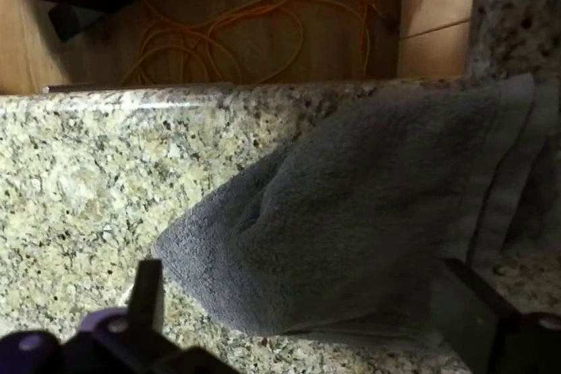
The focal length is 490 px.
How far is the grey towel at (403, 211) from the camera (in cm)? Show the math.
Physical size: about 28.7 cm
Edges: (229, 324), (557, 112)
Apparent size = sqrt((557 - 229)^2 + (324 - 112)^2) = 391 px
Depth = focal length * physical size / apparent size = 490 * 28.7 / 391 = 36.0 cm
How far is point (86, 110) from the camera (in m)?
0.456
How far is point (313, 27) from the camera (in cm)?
116.8
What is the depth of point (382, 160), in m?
0.351
